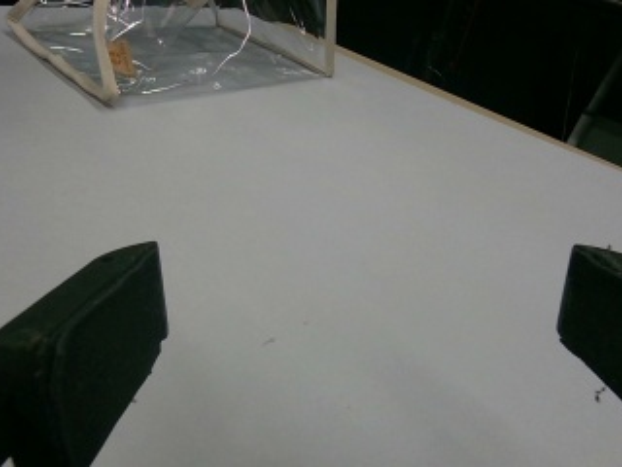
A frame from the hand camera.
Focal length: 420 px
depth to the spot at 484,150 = 15.0 inches
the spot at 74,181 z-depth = 9.9 inches
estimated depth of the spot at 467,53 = 68.7 inches
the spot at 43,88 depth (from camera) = 13.6 inches
